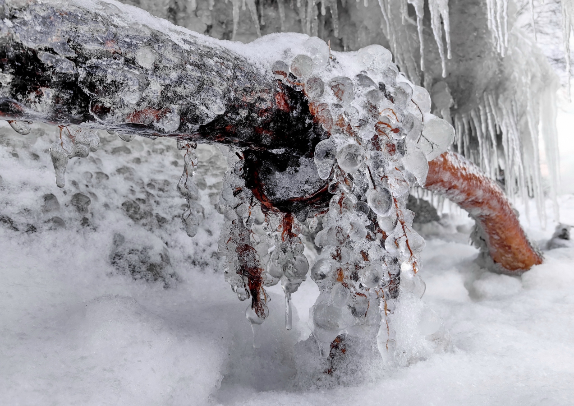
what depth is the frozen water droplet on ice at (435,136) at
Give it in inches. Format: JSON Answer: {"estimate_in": 15.0}
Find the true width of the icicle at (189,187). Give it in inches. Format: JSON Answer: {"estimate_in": 0.6}
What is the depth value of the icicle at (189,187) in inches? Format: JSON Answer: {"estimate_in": 15.6}
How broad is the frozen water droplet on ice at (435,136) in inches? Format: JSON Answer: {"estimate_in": 1.0}
